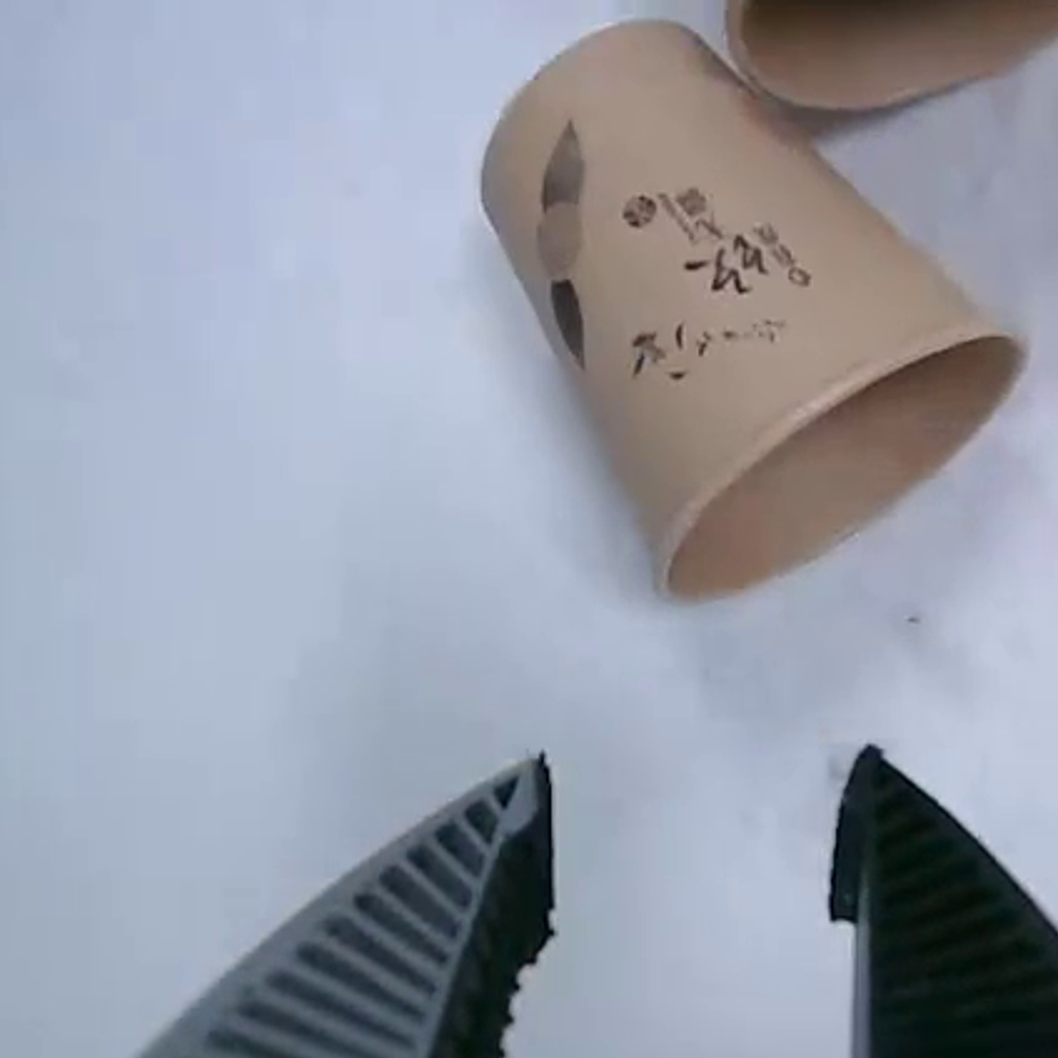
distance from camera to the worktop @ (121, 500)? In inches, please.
approx. 13.5 in
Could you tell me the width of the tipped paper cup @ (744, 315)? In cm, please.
approx. 5.9 cm
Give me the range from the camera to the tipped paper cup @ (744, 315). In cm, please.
approx. 17.0 cm
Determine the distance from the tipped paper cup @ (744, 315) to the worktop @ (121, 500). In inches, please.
approx. 9.6 in
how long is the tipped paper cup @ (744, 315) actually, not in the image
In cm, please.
approx. 10.3 cm
